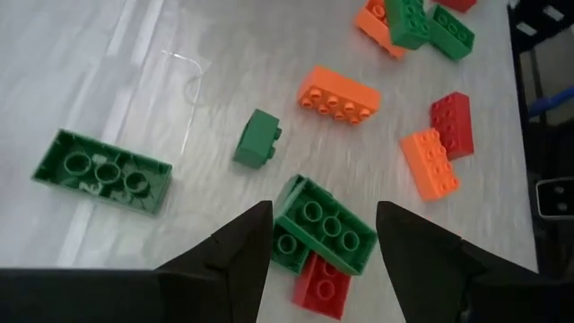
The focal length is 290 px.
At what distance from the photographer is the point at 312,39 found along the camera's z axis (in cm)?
28.1

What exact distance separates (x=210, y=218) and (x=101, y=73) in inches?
5.05

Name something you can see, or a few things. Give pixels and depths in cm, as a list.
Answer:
- green block (323, 225): 18.6 cm

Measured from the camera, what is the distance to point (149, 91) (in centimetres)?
21.2

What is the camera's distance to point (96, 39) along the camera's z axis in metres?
0.207

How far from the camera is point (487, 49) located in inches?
15.36

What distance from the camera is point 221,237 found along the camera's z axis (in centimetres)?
7.5

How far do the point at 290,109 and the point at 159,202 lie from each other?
5.09 inches

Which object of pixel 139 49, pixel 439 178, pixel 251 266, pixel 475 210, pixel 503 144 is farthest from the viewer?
pixel 503 144

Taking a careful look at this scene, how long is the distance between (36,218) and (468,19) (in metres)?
0.509

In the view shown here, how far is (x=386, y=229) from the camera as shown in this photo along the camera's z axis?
0.092 meters

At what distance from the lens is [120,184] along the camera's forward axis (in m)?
0.176

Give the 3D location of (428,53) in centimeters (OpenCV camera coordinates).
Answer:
(16.5, -13.2, 34.2)

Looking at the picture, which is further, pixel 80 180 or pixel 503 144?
pixel 503 144

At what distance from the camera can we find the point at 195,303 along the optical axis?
48mm

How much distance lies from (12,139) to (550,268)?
498 mm

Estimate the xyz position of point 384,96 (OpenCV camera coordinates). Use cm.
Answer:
(9.7, -7.0, 29.8)

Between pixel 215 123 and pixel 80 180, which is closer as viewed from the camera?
pixel 80 180
